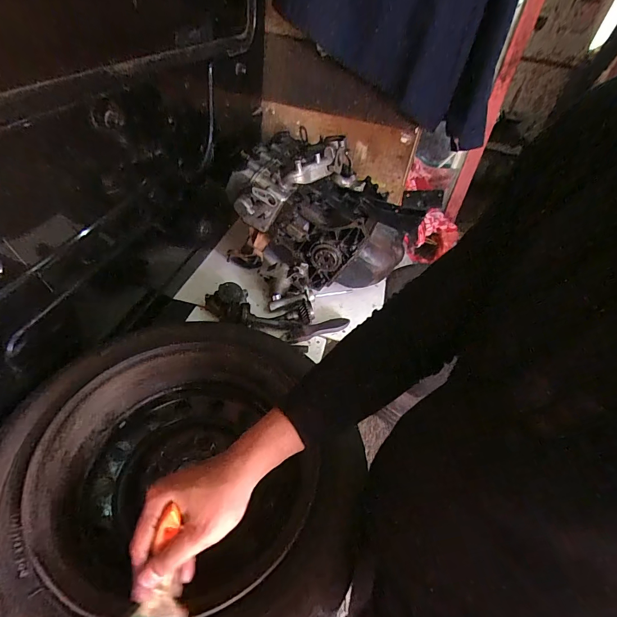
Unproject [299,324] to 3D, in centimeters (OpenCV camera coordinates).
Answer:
(-2.2, 4.1, 92.5)

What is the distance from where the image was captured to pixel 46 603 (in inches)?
15.38

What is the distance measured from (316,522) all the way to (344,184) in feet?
2.764

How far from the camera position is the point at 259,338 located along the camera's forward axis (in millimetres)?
710

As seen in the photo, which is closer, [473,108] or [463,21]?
[463,21]

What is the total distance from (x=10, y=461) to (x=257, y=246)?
2.439 ft

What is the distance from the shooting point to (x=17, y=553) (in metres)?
0.417

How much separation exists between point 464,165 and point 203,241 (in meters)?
1.839

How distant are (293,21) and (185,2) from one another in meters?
0.556

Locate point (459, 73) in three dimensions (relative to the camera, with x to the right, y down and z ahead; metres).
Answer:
(0.421, -0.654, 1.000)

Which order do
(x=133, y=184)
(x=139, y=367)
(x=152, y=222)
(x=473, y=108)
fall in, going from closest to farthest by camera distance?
(x=139, y=367)
(x=133, y=184)
(x=152, y=222)
(x=473, y=108)

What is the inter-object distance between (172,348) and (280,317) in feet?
1.132

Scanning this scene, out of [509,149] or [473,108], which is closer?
[473,108]

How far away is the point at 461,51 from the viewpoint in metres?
0.961

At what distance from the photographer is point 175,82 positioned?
2.920ft

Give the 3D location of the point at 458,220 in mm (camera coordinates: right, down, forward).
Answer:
(1025, -602, 2464)

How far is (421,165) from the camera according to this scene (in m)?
2.432

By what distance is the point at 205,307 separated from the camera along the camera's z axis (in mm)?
955

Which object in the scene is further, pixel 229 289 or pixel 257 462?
pixel 229 289

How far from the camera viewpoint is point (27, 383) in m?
0.539

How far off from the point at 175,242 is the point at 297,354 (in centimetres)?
57.3

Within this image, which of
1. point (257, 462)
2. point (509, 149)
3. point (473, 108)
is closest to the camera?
point (257, 462)

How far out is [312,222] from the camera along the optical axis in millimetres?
940
